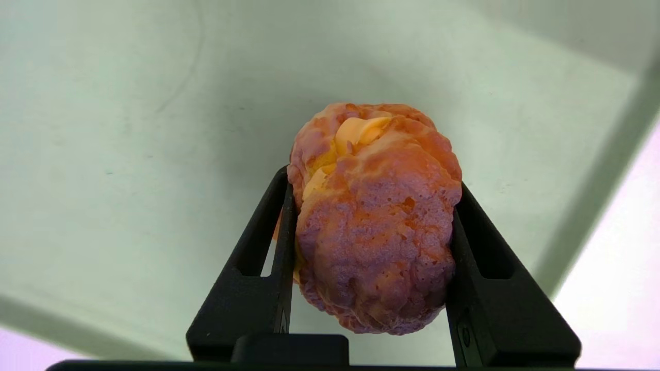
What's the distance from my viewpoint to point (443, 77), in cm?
Approximately 15.2 centimetres.
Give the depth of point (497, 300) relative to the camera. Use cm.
Roughly 7.9 centimetres from the viewpoint.
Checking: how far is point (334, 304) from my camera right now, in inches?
About 4.0 inches.
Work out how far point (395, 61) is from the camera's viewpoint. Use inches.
I'd estimate 6.0 inches.
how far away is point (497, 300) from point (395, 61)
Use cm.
It's about 11.2 centimetres.
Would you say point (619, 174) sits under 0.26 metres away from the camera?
yes
